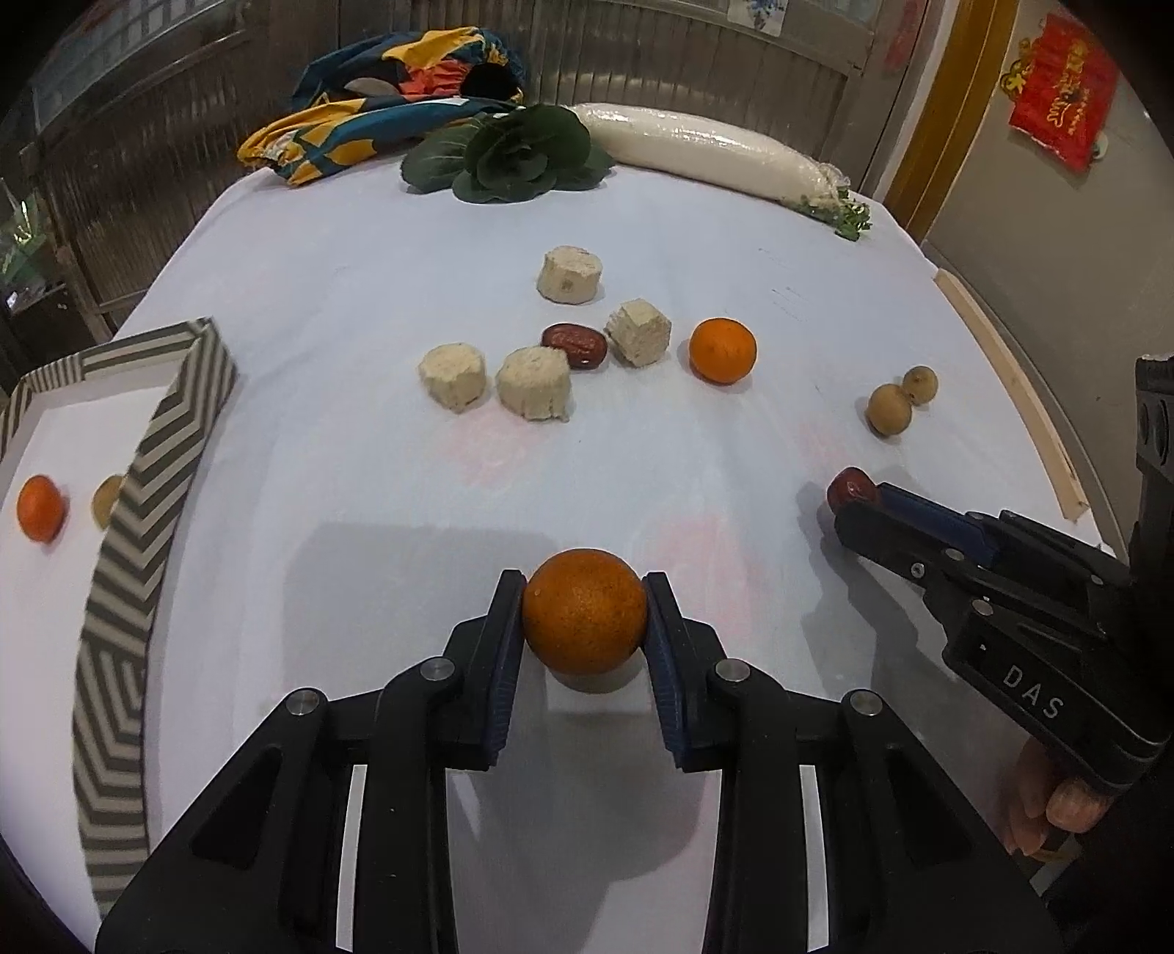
Prompt: Scanning the picture left to right like English text, which would you reach first, the orange located at (585, 607) or the small tan fruit located at (890, 412)?
Response: The orange.

Prompt: Dragging both straight at the camera, does the small tan fruit located at (890, 412) reach it after the orange located at (585, 607)?
Response: Yes.

Prompt: If the image is turned a quarter turn counterclockwise, does the orange located at (585, 607) end up higher or lower than the small tan fruit located at (890, 412)?
Response: Lower.

Prompt: In a top-to-bottom list of what's in the photo, would the small tan fruit located at (890, 412) be placed ahead of the orange located at (585, 607)?
Response: Yes.

